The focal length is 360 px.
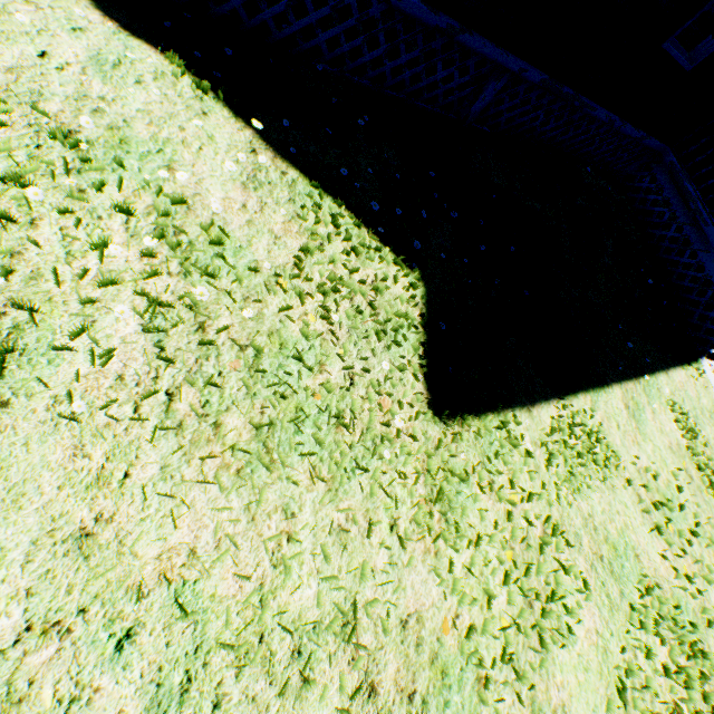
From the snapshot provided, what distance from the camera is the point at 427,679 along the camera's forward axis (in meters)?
2.29

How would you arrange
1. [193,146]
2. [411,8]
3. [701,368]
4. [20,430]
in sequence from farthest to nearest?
[701,368]
[411,8]
[193,146]
[20,430]

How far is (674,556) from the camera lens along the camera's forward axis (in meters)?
4.05

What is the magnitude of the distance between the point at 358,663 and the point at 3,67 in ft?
14.1

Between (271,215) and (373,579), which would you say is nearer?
(373,579)

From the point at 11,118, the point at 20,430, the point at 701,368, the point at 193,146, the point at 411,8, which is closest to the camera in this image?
the point at 20,430

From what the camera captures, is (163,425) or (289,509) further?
(289,509)

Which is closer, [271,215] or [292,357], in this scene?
[292,357]

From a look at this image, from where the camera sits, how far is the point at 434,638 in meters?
2.40

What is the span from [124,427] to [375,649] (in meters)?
2.00

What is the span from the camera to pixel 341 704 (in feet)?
6.64

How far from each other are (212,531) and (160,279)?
1.56 m

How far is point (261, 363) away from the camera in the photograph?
2.43 meters

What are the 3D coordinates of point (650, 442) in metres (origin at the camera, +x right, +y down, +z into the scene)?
(4.19, 1.22, 5.09)

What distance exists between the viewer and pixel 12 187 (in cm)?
204

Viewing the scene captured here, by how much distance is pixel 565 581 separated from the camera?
2.99 metres

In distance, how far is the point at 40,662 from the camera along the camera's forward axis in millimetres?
1536

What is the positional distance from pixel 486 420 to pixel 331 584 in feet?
6.84

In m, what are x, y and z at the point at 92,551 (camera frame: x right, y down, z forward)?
(-1.28, 0.94, 1.72)

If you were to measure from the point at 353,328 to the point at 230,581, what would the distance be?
1814mm

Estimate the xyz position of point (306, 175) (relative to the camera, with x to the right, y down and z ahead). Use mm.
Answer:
(-477, -1705, 3357)

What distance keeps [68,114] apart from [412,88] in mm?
4054

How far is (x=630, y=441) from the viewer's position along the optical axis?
487 centimetres
